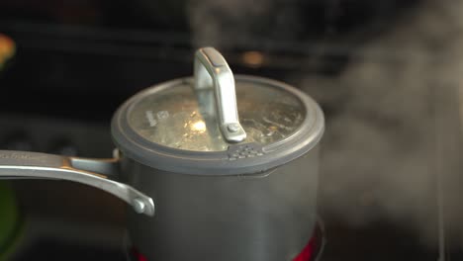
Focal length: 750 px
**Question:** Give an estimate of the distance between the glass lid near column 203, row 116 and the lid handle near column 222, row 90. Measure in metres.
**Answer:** 0.056 m

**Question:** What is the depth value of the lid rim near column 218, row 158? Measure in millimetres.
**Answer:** 595 mm

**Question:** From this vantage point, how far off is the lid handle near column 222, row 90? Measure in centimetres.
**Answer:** 62.4 cm

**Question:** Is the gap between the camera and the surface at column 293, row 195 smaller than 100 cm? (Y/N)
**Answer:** Y

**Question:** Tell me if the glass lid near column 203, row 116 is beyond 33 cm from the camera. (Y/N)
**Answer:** Y

